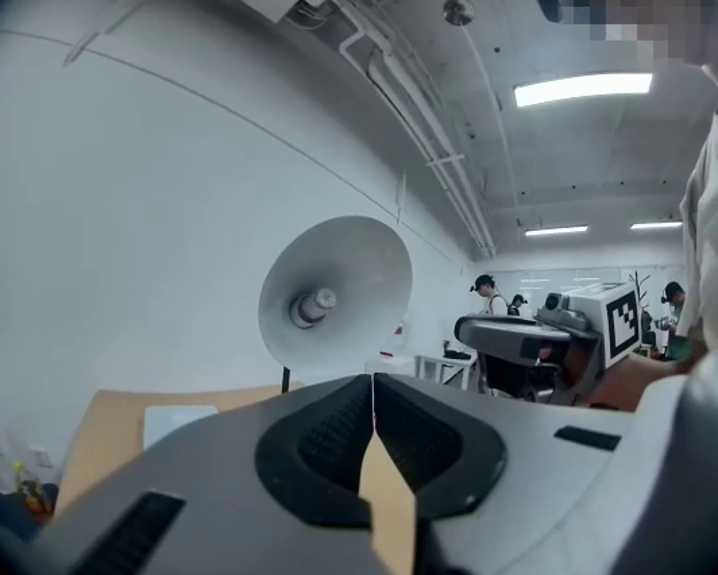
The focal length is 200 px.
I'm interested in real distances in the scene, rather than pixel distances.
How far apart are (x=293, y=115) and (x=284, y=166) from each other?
15.91 inches

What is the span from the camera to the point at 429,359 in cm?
211.7

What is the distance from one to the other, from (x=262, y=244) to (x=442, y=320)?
8.496ft

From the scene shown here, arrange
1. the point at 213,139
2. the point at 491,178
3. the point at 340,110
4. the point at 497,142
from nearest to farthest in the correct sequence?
the point at 213,139
the point at 340,110
the point at 497,142
the point at 491,178

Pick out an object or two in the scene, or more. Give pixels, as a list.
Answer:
- shade (335, 293)

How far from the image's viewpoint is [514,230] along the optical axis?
4012mm

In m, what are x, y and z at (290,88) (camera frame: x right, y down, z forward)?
(-0.476, -1.322, 0.973)

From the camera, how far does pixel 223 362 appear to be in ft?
2.759

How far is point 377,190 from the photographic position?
1.680 metres

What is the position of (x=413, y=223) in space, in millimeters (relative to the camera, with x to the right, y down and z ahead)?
(619, -724, 2182)

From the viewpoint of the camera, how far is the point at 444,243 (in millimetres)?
2919

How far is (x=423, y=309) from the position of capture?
2.339m

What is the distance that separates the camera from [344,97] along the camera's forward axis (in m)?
1.338

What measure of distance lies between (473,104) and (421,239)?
6.114ft

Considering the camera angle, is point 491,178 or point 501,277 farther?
point 501,277

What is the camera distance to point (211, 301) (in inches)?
31.73

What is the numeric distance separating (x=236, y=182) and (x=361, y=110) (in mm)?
1439

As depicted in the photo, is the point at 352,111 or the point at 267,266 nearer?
the point at 267,266
